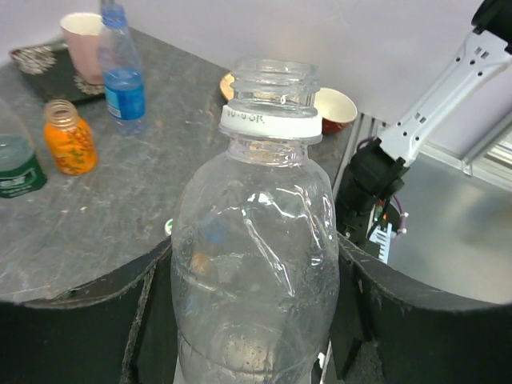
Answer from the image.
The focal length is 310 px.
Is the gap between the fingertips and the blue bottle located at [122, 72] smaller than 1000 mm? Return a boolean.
True
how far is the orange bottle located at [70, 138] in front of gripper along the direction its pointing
10.7 in.
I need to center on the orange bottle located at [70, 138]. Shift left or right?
Left.
